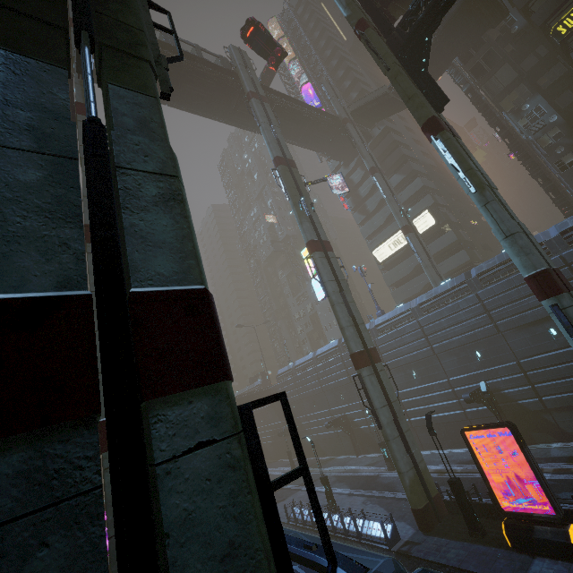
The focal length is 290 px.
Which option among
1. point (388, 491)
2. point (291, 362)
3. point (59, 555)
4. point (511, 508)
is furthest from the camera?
point (291, 362)

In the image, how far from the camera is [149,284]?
10.2ft

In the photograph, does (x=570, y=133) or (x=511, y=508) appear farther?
(x=570, y=133)

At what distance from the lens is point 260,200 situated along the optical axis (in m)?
74.9

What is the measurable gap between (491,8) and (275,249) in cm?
4654

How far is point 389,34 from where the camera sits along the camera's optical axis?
1744cm

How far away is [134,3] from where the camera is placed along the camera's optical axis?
5.62 m

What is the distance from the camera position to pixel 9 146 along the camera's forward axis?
3.03m

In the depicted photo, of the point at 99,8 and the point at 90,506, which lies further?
the point at 99,8

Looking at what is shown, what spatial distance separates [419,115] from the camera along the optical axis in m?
15.0

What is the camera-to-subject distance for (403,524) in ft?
56.9

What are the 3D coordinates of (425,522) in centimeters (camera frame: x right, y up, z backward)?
(760, -1288, -1564)

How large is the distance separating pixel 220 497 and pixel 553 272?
14.8 metres

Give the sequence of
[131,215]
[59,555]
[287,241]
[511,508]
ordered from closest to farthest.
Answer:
[59,555]
[131,215]
[511,508]
[287,241]

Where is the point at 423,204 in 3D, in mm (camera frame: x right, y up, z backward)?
(18884, 11330, -39625)

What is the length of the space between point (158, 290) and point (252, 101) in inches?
1222

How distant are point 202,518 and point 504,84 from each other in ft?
147

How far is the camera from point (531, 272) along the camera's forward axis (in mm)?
11578

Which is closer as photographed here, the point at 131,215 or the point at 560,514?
the point at 131,215

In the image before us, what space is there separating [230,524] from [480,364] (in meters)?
28.4

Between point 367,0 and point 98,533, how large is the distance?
27.1 meters

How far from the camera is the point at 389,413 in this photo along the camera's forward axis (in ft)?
58.8

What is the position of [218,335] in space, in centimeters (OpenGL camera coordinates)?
(-77, -56, -327)
